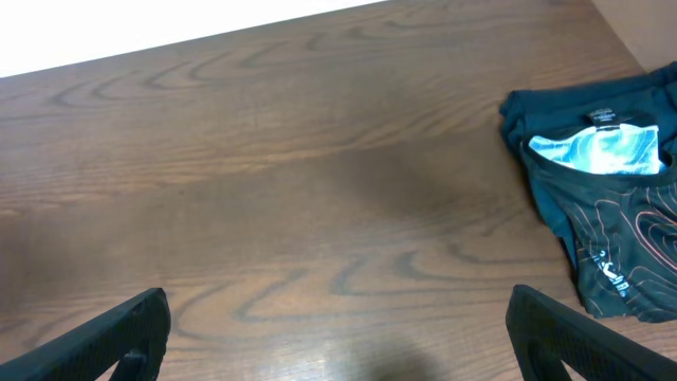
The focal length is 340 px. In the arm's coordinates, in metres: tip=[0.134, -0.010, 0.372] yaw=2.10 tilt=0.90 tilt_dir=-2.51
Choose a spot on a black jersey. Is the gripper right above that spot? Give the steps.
Black jersey: pixel (609, 212)
Spot straight below the gripper: (372, 351)
Error right in the picture ≈ 0.287 m
Error up in the picture ≈ 0.147 m
Picture right, in the arm's axes = (cos(yaw), sin(yaw)) = (cos(2.10), sin(2.10)) = (-0.505, 0.863)
Picture up, in the arm's axes = (-sin(yaw), cos(yaw)) = (-0.863, -0.505)
Move = error right · picture right + error up · picture up = 0.287 · (-0.505, 0.863) + 0.147 · (-0.863, -0.505) = (-0.272, 0.173) m
Goal = tip + move = (0.134, -0.010) + (-0.272, 0.173) = (-0.138, 0.163) m
Distance to move = √((-0.272)² + 0.173²) = 0.322 m
Lined up (within 0.02 m)? 0.322 ≥ 0.02, so no
